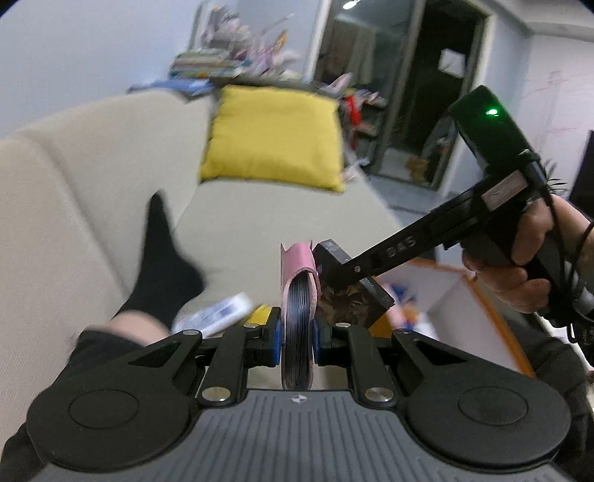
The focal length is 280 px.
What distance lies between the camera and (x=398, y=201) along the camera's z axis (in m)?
2.21

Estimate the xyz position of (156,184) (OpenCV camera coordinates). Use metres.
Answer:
(-0.288, -0.125, 0.494)

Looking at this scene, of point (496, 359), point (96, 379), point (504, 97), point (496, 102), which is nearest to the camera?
point (96, 379)

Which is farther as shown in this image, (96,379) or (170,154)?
(170,154)

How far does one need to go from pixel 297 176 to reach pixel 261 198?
0.15m

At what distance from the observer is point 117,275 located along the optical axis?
0.34m

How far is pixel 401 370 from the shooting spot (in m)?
0.08

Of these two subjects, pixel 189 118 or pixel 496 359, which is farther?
pixel 189 118

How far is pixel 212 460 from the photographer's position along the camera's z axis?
3.8 cm

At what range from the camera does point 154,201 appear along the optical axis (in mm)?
461

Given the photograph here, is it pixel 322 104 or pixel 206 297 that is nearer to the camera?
pixel 206 297

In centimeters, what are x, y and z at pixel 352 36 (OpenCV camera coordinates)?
(48.5, -197.9, 200.8)

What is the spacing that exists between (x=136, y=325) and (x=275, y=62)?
220.9 centimetres

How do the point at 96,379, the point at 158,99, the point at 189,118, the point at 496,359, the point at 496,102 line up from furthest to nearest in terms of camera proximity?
the point at 189,118
the point at 158,99
the point at 496,359
the point at 496,102
the point at 96,379

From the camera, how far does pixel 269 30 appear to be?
1.69 m

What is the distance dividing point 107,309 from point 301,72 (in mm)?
2311

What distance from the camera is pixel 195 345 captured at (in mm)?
83

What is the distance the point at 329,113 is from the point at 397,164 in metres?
2.52

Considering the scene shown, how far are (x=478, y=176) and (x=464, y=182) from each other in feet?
0.58

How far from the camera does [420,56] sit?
228.1cm

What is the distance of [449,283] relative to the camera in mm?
444

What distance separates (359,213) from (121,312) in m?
0.67

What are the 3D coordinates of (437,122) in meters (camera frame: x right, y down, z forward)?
(1.830, -1.674, 3.113)
